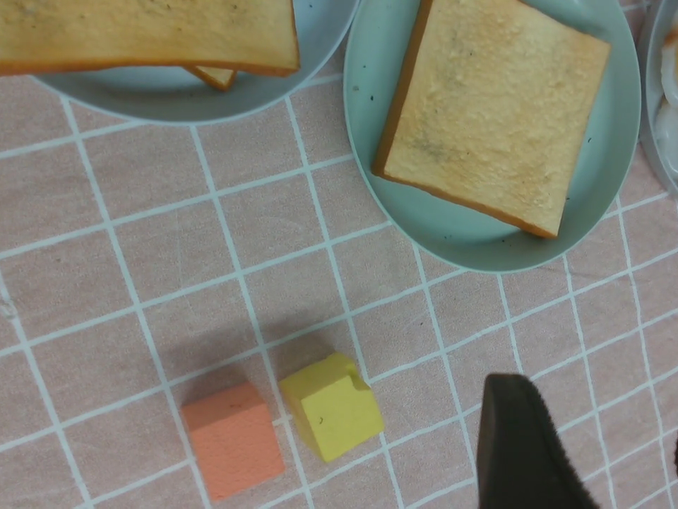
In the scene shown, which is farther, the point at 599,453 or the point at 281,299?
the point at 599,453

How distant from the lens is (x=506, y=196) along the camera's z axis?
0.348 metres

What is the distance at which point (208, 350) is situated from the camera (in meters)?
0.316

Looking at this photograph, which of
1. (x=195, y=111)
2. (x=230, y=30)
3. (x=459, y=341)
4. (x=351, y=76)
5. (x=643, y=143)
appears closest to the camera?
(x=230, y=30)

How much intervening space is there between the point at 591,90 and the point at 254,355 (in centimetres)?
24.1

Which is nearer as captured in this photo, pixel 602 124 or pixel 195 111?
pixel 195 111

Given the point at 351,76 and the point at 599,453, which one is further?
the point at 599,453

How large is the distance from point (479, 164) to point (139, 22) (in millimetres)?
183

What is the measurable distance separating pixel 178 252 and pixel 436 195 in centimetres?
13.7

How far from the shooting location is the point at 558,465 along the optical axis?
85mm

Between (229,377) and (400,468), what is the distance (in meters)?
0.115

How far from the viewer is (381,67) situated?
334mm

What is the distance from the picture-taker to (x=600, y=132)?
0.387 metres

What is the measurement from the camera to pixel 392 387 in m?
0.355

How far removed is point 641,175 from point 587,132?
0.180 ft

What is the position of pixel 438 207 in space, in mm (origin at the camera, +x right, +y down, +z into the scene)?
(56, -26, 355)

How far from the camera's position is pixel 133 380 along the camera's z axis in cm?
30.5

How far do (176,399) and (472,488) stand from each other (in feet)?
0.611

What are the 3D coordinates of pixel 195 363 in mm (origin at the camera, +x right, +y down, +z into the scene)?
(-70, 53, 314)

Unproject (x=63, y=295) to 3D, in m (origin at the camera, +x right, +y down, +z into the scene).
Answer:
(-0.123, 0.019, 0.291)

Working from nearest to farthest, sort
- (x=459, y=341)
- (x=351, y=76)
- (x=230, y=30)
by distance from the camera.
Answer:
(x=230, y=30)
(x=351, y=76)
(x=459, y=341)

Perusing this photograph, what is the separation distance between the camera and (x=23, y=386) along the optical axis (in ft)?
0.945

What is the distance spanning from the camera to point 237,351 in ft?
1.055
